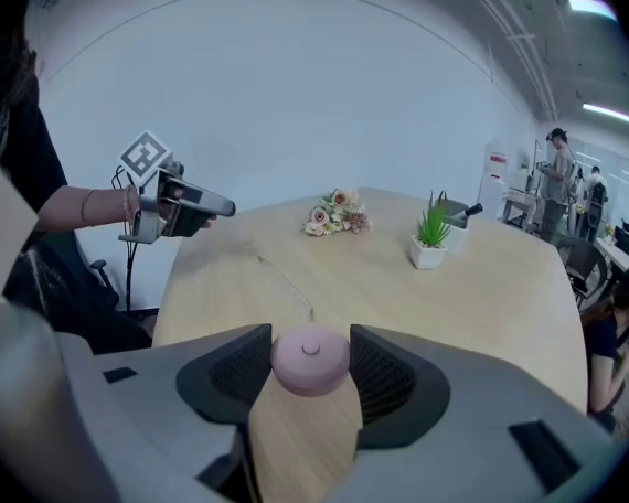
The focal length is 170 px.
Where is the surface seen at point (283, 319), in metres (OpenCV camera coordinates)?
(-0.041, 0.091, 0.212)

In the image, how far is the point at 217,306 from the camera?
231 millimetres

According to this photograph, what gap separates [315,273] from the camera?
0.293 metres

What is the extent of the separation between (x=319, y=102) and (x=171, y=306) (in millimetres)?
1087

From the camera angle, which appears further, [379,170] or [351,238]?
[379,170]

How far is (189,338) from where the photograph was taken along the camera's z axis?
0.179m

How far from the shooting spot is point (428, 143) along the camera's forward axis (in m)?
1.028

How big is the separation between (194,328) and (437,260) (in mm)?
403

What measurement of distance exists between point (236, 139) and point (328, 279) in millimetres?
869

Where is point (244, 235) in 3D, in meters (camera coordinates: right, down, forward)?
(-0.202, -0.045, 0.455)

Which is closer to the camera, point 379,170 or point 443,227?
point 443,227

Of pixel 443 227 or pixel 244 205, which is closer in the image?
pixel 443 227

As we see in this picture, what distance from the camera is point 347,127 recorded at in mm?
832

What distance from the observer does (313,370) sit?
8.5 centimetres

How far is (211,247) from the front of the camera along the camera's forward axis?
404 mm

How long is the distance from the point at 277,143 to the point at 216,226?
0.562 meters

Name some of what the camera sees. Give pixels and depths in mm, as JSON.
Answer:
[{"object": "tape measure", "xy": [311, 359], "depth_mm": 91}]

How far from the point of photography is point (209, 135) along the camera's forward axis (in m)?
0.650
